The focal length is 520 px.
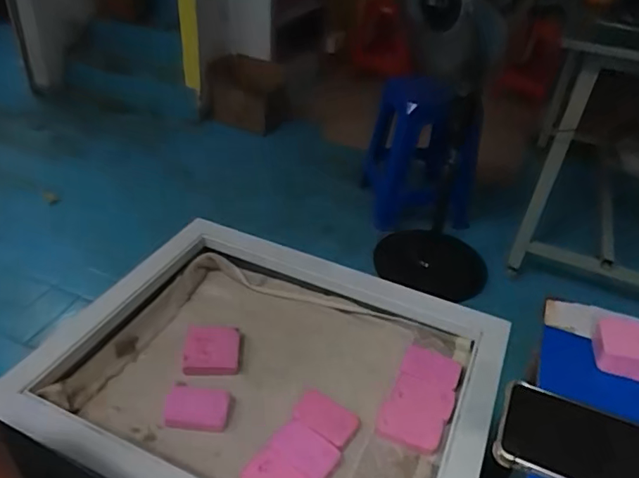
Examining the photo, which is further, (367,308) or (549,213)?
(549,213)

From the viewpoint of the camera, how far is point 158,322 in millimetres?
715

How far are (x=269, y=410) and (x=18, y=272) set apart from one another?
4.367ft

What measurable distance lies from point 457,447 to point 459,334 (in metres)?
0.179

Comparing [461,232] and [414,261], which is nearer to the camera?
[414,261]

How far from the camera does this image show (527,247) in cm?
165.2

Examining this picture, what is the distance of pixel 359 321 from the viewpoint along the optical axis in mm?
737

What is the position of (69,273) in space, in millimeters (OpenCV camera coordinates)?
(-808, 110, 1668)

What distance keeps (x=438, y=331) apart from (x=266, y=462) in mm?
294

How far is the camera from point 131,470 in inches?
19.87

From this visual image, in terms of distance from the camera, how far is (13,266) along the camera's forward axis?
161.6 cm

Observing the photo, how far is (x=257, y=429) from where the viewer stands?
0.586 metres

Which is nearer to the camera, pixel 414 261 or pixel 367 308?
pixel 367 308

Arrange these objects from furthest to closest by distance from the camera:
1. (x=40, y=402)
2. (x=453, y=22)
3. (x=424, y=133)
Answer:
(x=424, y=133) > (x=453, y=22) > (x=40, y=402)

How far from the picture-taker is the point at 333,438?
571 millimetres

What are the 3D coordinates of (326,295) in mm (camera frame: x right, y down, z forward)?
(11, 83, 760)

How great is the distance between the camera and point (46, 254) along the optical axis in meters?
1.691

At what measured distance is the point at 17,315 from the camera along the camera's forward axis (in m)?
1.488

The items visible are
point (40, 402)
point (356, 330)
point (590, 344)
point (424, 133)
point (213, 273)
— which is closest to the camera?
point (590, 344)

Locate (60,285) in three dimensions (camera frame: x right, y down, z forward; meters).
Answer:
(-0.812, 0.147, 1.622)

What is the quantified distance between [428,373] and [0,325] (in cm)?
130.2

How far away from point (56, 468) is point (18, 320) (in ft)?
4.076

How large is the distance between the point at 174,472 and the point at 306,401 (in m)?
0.171
